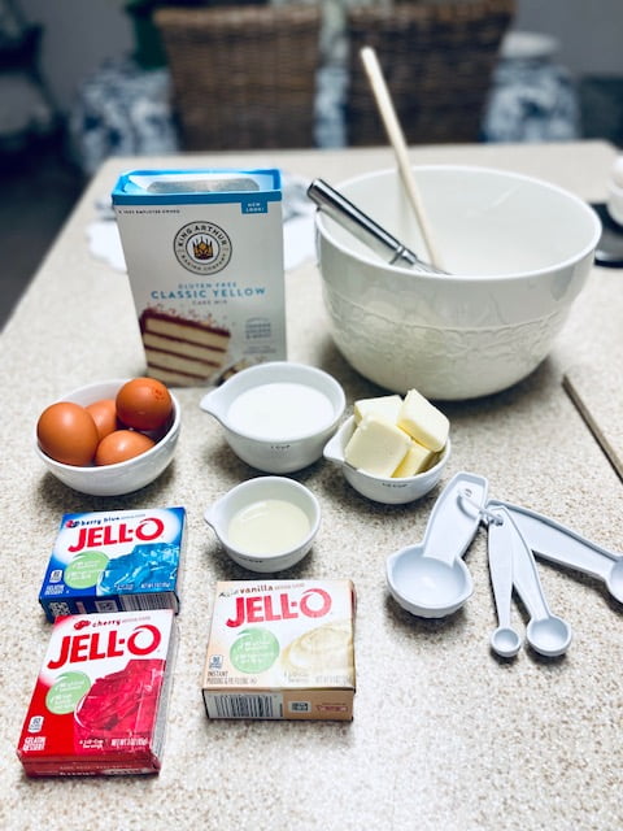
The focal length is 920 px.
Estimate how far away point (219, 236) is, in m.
0.654
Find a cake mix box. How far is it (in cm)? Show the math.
Pixel: (205, 269)
Endpoints: (190, 170), (218, 381)
Size in the image = √((218 − 190)² + (381 − 170)²) = 213 px
Real size ≈ 15.5 cm
Depth = focal length × real size / size in the image = 920 × 15.5 / 213 = 66.9 cm
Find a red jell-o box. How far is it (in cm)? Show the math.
Pixel: (101, 696)
Endpoints: (53, 775), (148, 612)
Size in the image = √((148 − 53)² + (775 − 612)²) = 189 px
Real size ≈ 10.3 cm
Depth = focal length × real size / size in the image = 920 × 10.3 / 189 = 50.1 cm
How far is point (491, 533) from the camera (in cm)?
59.8
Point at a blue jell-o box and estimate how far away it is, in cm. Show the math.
Pixel: (116, 562)
Endpoints: (42, 587), (183, 539)
Size in the image = √((183 − 42)² + (587 − 539)²) = 149 px
Real size ≈ 9.1 cm
Depth = focal length × real size / size in the image = 920 × 9.1 / 149 = 56.2 cm
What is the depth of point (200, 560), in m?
0.597
